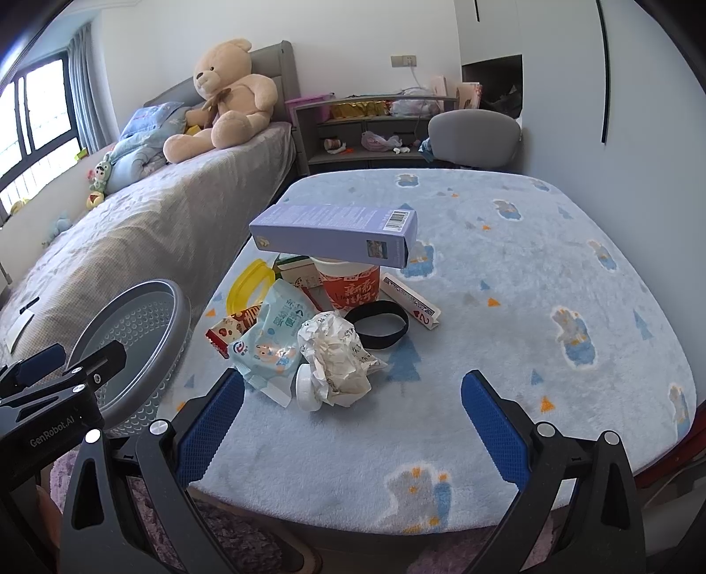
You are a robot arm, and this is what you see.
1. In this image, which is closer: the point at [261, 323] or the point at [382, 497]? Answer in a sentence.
It looks like the point at [382, 497] is nearer.
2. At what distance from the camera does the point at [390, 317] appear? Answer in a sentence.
The camera is 28.3 centimeters from the point at [390, 317].
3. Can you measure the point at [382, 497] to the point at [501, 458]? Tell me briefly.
Roughly 13.2 centimeters.
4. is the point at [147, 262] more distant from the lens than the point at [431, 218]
yes
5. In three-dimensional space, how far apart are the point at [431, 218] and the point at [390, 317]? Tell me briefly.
Just about 22.5 centimeters.
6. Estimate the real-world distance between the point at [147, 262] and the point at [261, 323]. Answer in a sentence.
It comes to 60.1 centimeters.
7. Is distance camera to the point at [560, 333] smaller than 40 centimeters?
yes
